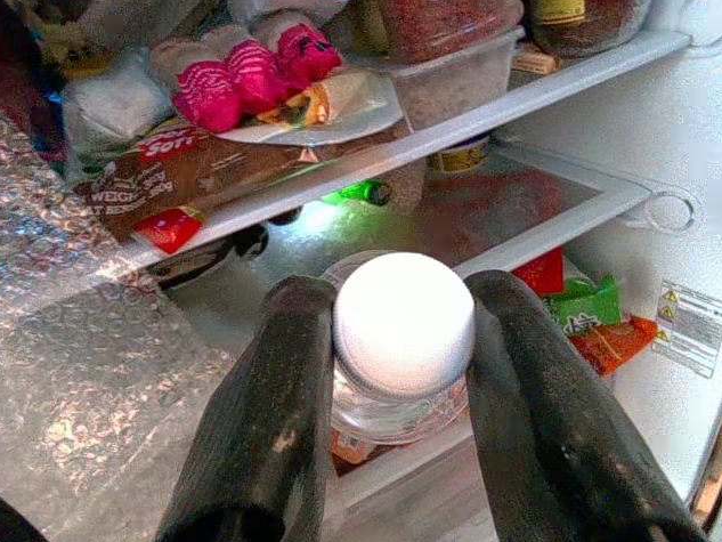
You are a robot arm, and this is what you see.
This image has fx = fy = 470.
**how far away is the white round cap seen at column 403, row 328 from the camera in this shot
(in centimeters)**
I'd say 8.5 cm.

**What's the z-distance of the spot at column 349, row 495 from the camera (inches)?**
20.1 in, roughly.

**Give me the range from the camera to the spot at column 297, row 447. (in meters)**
The spot at column 297, row 447 sits about 0.058 m away.

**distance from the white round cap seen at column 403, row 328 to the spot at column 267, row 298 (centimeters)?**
About 2.7 cm.

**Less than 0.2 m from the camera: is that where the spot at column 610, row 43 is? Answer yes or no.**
No.

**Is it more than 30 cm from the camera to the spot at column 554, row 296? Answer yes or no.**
Yes.

